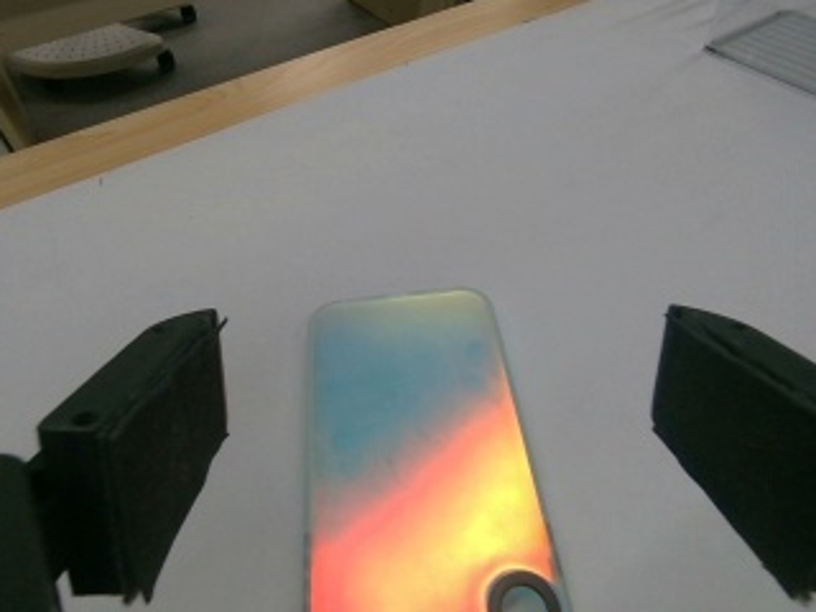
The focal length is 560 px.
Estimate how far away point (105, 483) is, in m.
0.066
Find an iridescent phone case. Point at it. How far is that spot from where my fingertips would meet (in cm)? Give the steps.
Where the fingertips would meet: pixel (430, 342), depth ≈ 11.4 cm
Iridescent phone case: pixel (429, 536), depth ≈ 17.4 cm
Ahead = object depth − fingertip depth = 17.4 − 11.4 = 6.0 cm
Right of the fingertips ≈ 0.5 cm
Down from the fingertips ≈ 6.5 cm
Straight-line distance = √(ahead² + right² + down²) = √(6.0² + 0.5² + 6.5²) = 8.9 cm
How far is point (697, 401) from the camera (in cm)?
8.7
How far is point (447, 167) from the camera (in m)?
0.301
